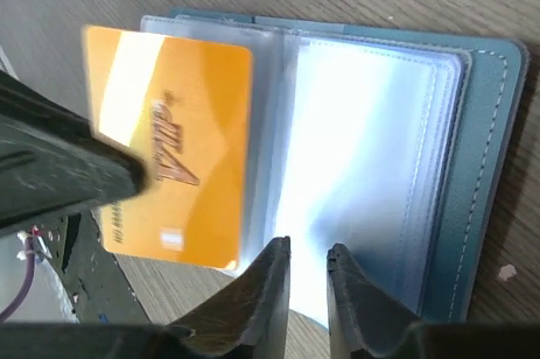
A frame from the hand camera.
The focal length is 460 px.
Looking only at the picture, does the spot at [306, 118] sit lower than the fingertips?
No
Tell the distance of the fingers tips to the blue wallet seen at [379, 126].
Roughly 4.8 cm
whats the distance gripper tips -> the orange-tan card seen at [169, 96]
Roughly 6.7 cm
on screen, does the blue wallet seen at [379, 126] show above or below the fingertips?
Above
